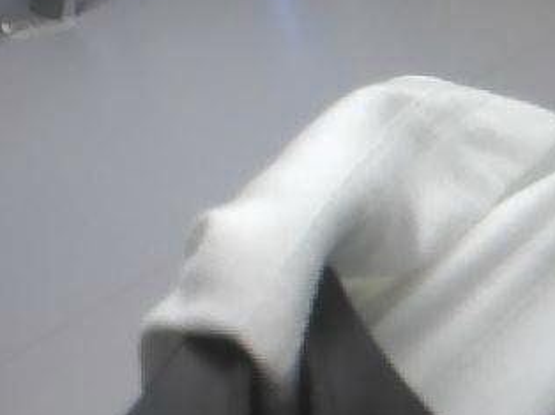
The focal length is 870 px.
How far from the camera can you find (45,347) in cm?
242.3

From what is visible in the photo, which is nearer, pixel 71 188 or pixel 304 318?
pixel 304 318

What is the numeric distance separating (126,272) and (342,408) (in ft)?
8.425

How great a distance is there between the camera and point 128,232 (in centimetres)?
278.1

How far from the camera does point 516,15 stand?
11.313 ft

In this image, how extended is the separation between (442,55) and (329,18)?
71.3cm

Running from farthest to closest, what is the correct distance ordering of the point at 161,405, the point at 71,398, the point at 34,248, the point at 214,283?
the point at 34,248 → the point at 71,398 → the point at 214,283 → the point at 161,405

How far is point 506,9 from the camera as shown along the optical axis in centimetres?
350.4

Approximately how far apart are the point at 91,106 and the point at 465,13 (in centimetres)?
160.7

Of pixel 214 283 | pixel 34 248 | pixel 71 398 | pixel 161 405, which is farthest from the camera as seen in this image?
pixel 34 248

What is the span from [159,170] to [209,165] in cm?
18.1

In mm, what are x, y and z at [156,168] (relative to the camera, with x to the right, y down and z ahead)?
(-423, -136, 3056)

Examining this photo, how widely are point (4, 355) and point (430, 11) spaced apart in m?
2.211

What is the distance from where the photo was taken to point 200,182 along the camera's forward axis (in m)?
2.914

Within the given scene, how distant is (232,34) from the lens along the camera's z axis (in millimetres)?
3889

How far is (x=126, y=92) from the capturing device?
3.637 m

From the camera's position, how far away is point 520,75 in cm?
303.5

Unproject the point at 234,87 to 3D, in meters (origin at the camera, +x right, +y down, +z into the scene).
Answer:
(-0.173, -0.478, 3.447)

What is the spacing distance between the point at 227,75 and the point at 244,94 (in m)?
0.229

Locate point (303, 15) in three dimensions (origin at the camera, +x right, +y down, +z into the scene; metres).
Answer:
(0.117, -0.877, 3.911)

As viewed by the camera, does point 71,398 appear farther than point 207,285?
Yes

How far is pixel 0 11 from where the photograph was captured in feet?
13.783

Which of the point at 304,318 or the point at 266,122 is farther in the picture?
the point at 266,122
